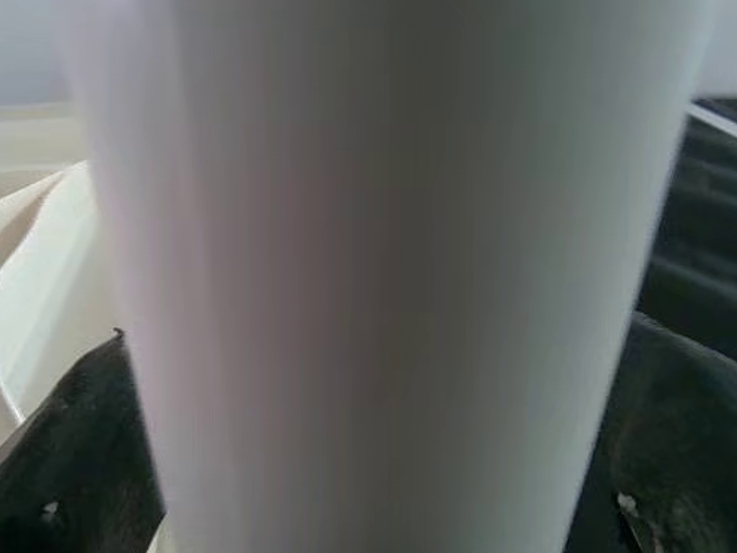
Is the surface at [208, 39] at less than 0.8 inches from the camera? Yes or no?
no

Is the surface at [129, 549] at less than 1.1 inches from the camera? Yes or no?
no

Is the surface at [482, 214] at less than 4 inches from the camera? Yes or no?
yes

